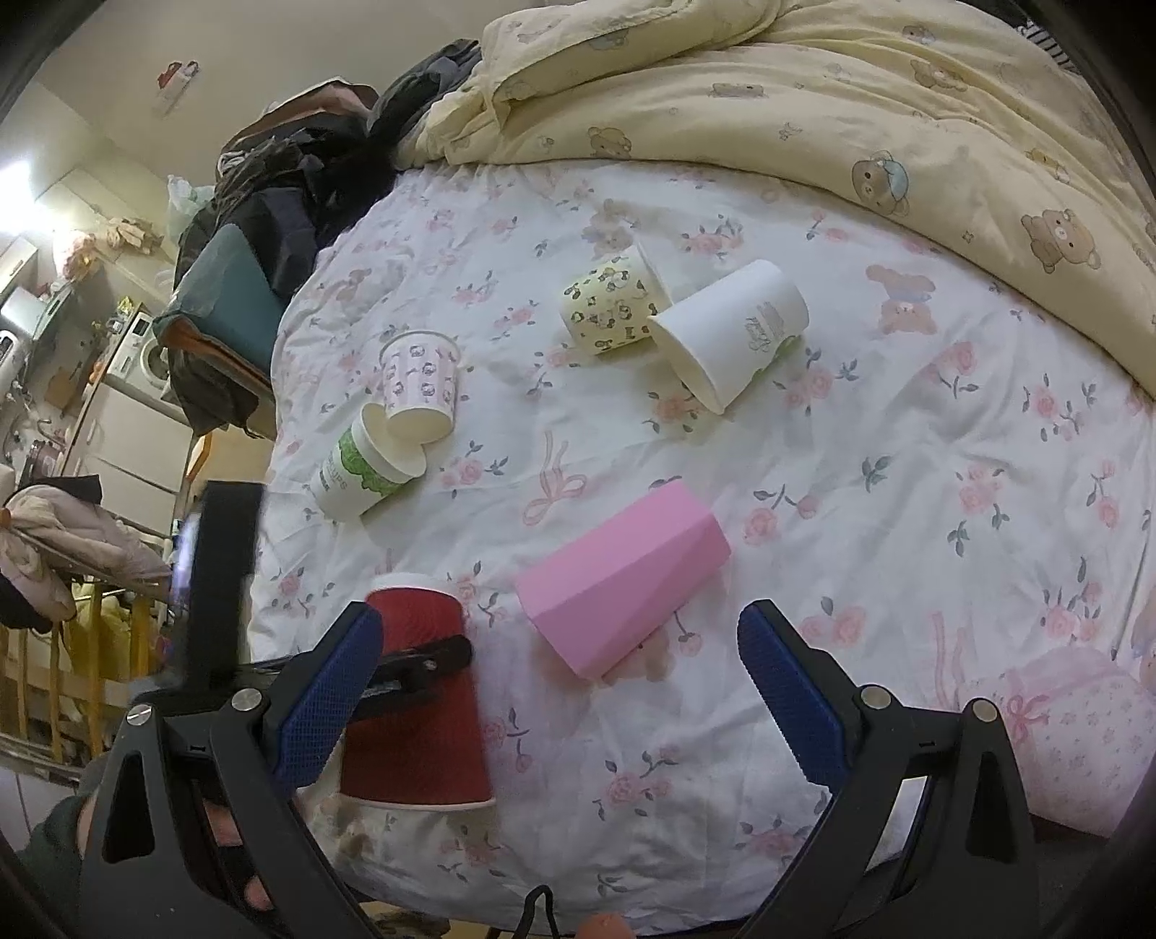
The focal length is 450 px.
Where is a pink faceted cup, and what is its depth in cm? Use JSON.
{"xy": [622, 578], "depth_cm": 19.3}
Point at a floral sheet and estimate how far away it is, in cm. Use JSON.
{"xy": [904, 506], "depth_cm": 18.2}
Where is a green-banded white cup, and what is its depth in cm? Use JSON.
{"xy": [362, 470], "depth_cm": 30.3}
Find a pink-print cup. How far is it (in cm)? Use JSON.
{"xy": [423, 391], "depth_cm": 31.5}
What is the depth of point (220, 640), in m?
0.12
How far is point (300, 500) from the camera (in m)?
0.37
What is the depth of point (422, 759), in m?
0.17
